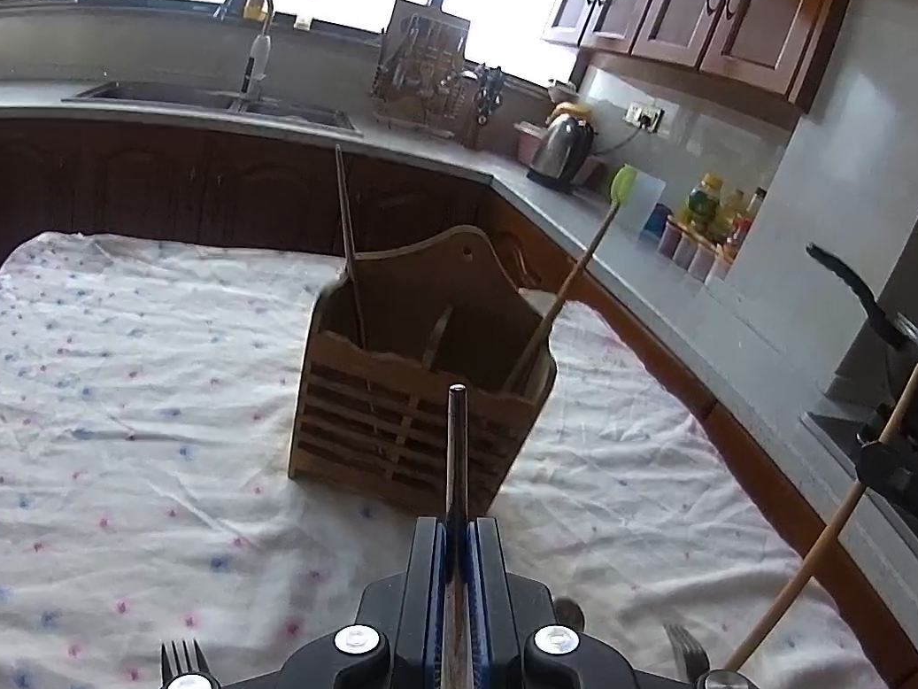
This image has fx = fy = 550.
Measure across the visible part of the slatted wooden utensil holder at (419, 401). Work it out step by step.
Physical size ≈ 19.5 cm
Edge pixels: (387, 503), (470, 225)
Size in the image = √((470 - 387)² + (503 - 225)²) = 290 px
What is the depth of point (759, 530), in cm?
49.2
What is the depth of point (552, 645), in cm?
7.2
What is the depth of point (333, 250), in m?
1.369
